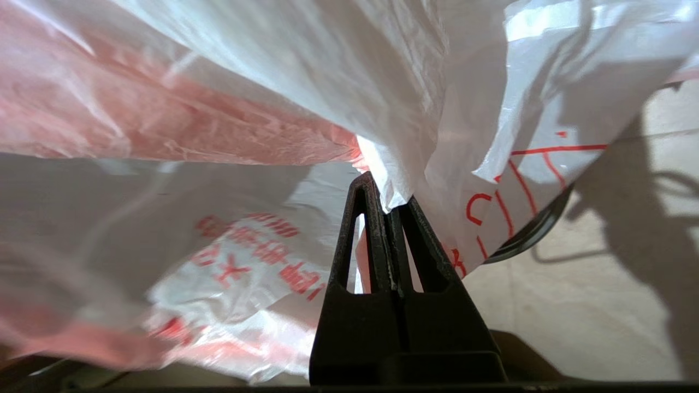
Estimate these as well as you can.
Give me the depth of the spot at (655, 368). Answer: 0.548 m
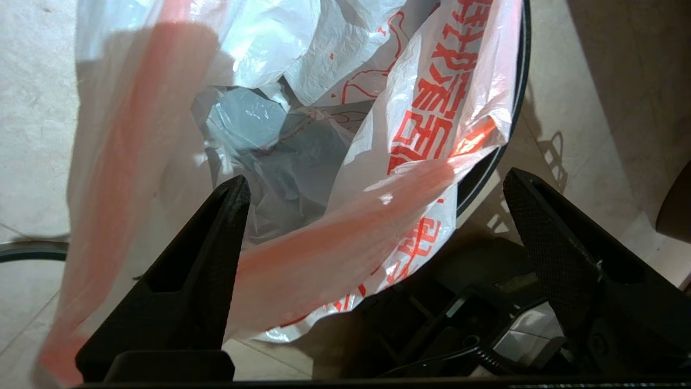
Give me the depth of the spot at (658, 51). Answer: 0.720 m
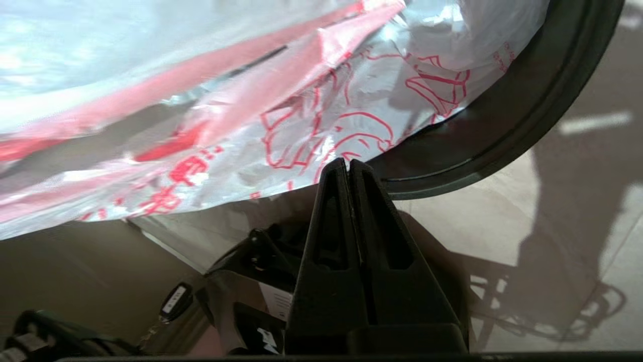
Give me the depth of the spot at (585, 101). Answer: 0.381 m
